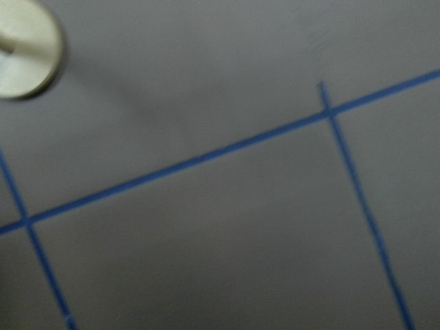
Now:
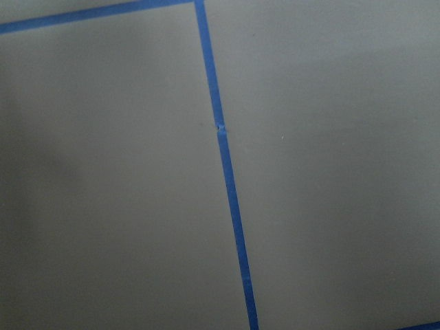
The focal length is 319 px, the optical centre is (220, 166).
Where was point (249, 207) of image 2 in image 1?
out of view
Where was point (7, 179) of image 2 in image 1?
out of view
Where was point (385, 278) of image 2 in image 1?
out of view
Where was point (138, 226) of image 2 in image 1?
out of view
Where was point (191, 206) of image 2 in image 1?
out of view
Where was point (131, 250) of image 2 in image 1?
out of view
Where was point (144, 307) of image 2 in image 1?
out of view
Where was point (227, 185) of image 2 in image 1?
out of view
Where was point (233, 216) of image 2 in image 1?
out of view
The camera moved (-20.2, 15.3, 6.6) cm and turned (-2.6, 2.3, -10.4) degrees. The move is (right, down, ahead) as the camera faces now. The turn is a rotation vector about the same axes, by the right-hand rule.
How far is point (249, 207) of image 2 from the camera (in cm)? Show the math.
In image 1: out of view, so can't triangulate
Depth ~ 34.7 cm
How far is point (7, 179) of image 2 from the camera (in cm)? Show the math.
In image 1: out of view, so can't triangulate
Depth ~ 33.5 cm
